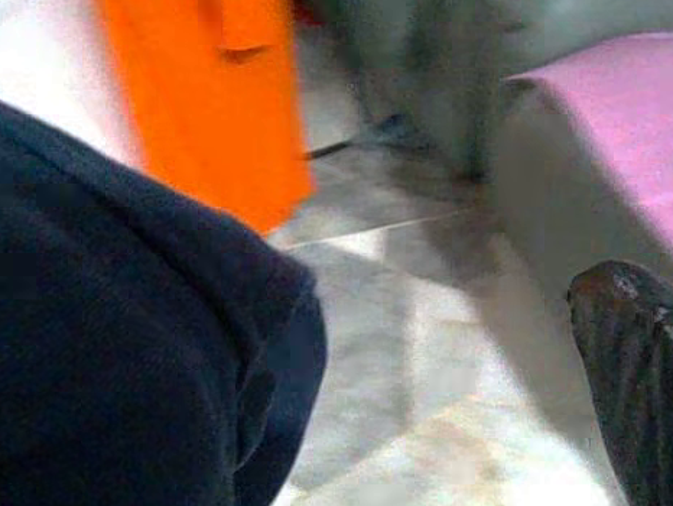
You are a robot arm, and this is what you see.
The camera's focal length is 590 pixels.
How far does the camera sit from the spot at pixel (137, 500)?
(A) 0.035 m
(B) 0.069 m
(B) 0.069 m
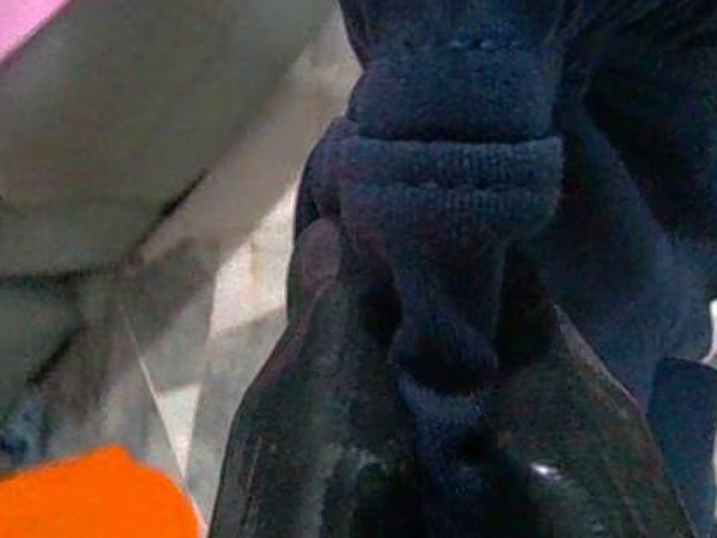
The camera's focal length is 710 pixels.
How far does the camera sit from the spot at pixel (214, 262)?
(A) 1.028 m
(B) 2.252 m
(A) 1.028 m
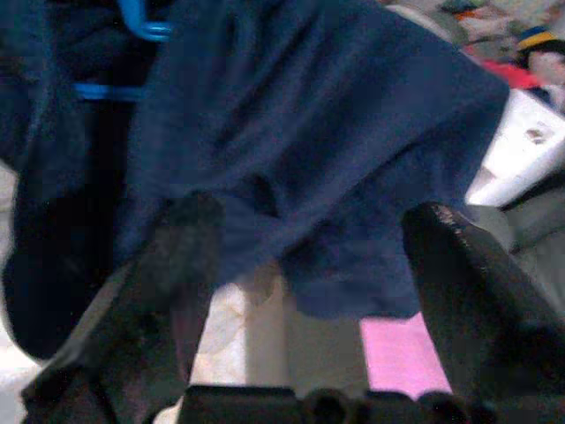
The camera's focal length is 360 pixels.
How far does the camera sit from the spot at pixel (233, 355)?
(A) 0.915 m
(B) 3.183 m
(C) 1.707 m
(A) 0.915 m
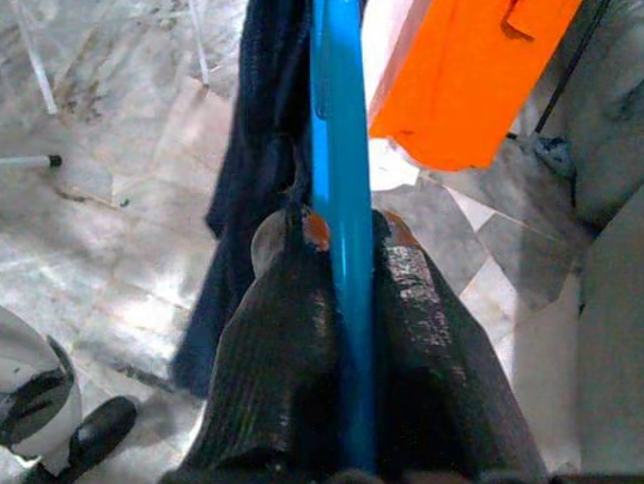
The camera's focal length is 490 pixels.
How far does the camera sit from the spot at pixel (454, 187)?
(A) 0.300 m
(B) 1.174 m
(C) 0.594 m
(B) 1.174 m
